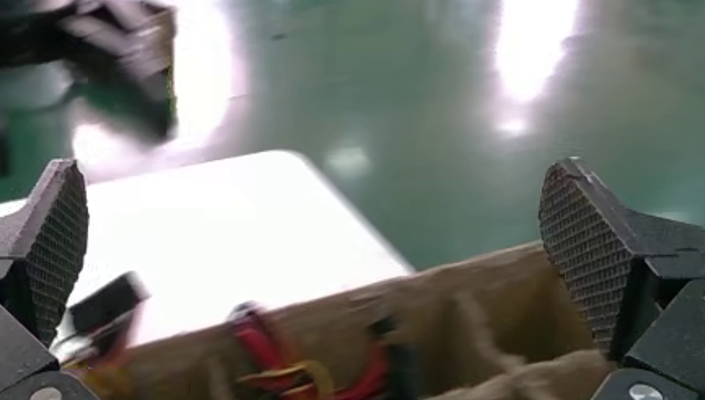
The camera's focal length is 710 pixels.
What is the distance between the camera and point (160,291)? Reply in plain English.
The camera is separated from point (160,291) by 0.89 m.

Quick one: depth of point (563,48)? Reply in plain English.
Point (563,48) is at a depth of 3.76 m.

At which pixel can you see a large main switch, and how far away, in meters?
The camera can't see the large main switch from here.

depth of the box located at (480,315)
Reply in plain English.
The box located at (480,315) appears at a camera distance of 0.52 m.

